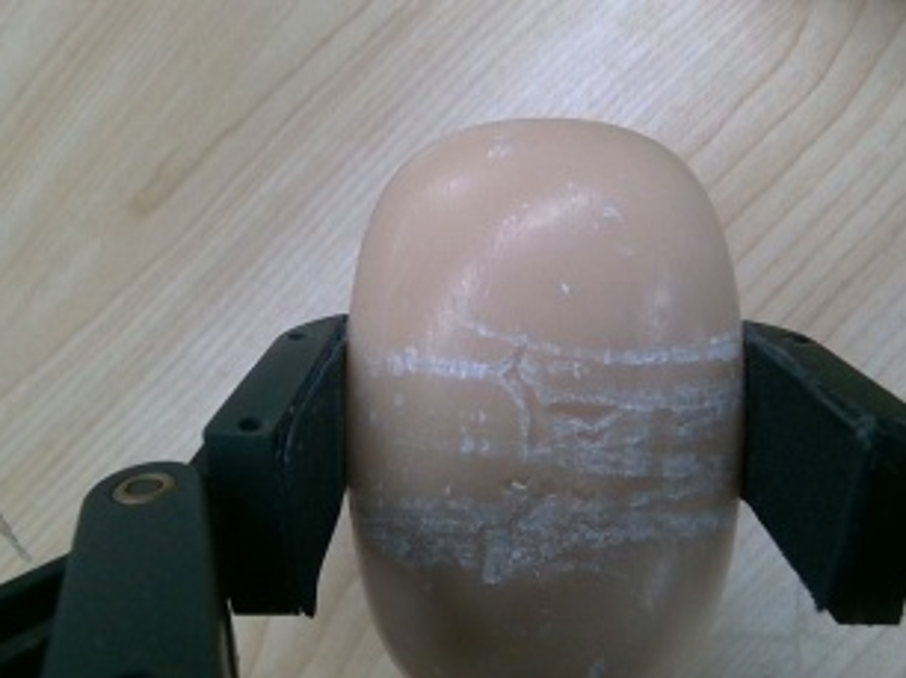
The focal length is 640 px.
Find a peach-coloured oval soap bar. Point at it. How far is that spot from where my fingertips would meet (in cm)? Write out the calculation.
Where the fingertips would meet: pixel (532, 392), depth ≈ 11.2 cm
Peach-coloured oval soap bar: pixel (546, 365), depth ≈ 7.4 cm
Forward = object depth − fingertip depth = 7.4 − 11.2 = -3.8 cm
Right of the fingertips ≈ -0.2 cm
Down from the fingertips ≈ -0.5 cm
Total distance = √(forward² + right² + down²) = √((-3.8)² + (-0.2)² + (-0.5)²) = 3.8 cm
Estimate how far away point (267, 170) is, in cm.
16.5
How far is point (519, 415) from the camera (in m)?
0.075
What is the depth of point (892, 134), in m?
0.152
